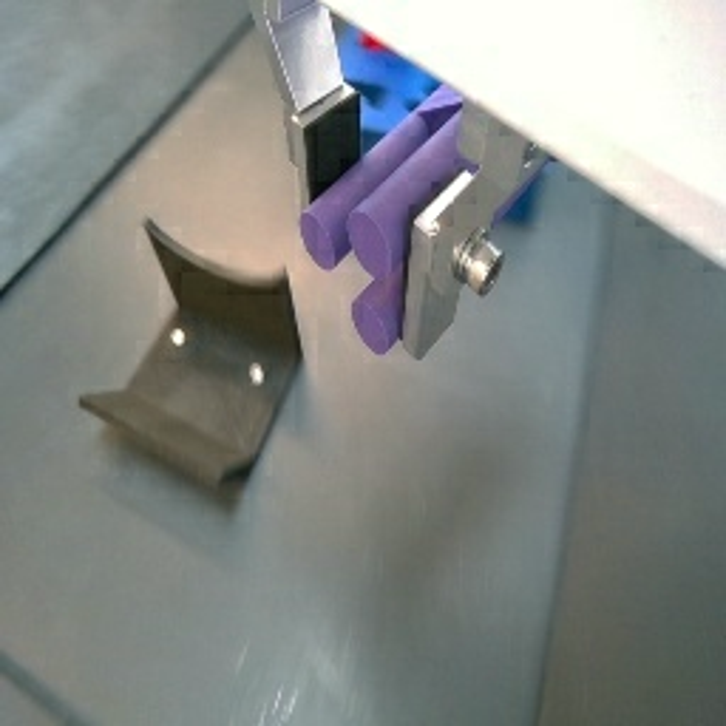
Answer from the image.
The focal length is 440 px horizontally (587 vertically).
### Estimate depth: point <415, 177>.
It's about 11.8 centimeters away.

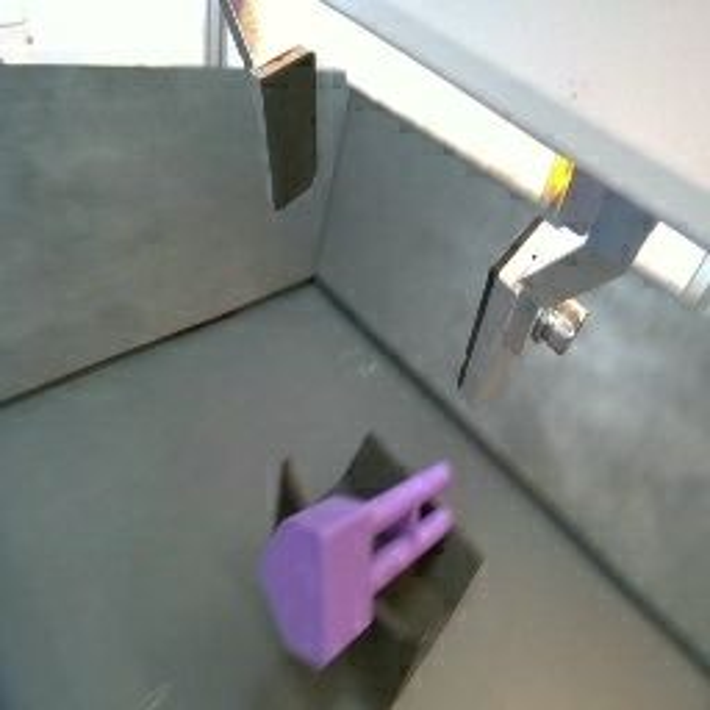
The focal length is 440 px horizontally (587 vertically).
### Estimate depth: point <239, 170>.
It's about 50.5 centimeters away.

